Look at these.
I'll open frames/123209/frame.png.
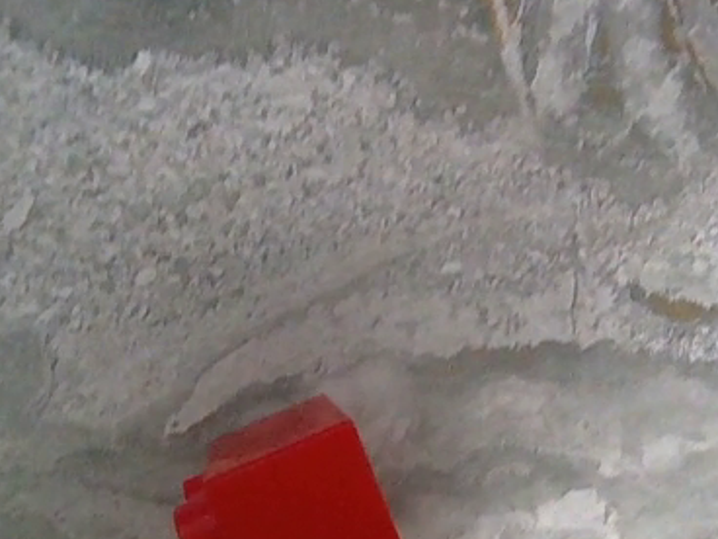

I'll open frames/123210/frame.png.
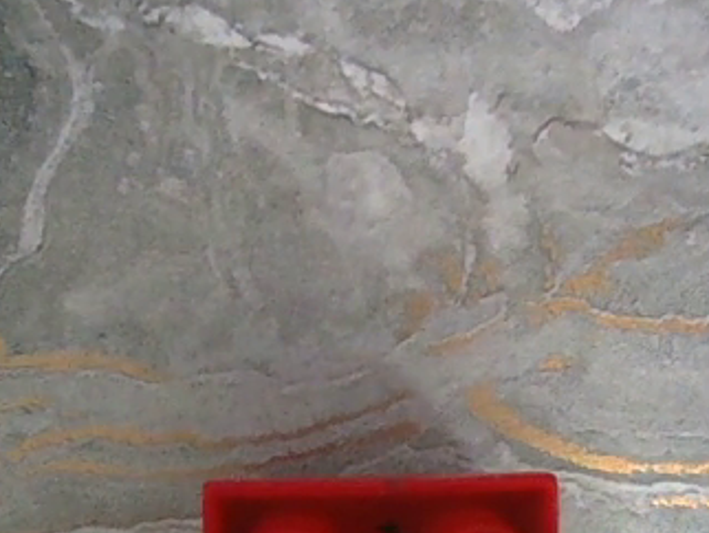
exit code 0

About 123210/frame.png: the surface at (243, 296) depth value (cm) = 9.3
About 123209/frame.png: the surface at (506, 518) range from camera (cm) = 12.6
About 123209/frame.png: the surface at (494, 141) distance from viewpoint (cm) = 12.9
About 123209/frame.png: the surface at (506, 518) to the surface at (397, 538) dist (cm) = 4.0
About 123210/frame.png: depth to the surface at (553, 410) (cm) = 9.5
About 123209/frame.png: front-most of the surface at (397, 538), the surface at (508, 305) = surface at (397, 538)
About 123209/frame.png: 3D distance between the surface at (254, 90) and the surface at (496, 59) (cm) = 4.1
